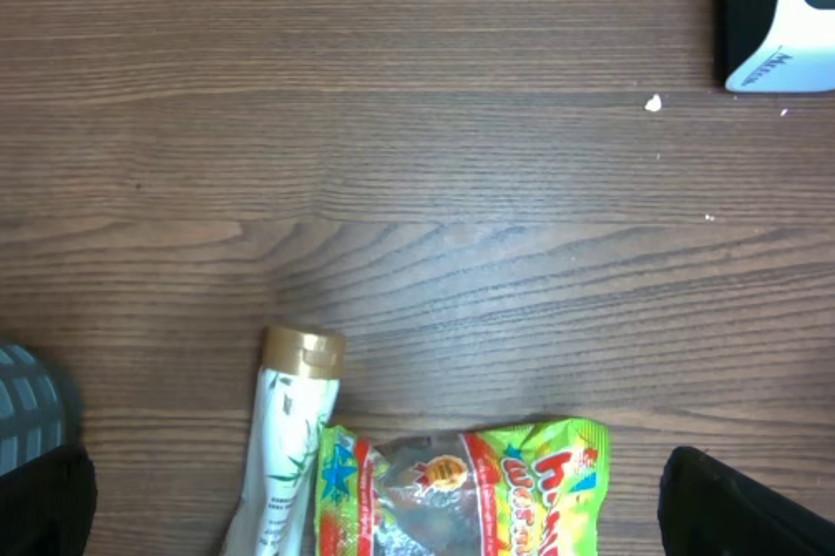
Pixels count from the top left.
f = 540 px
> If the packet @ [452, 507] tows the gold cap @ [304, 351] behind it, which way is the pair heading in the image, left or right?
right
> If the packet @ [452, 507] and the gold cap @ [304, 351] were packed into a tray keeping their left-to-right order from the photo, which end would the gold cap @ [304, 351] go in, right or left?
left
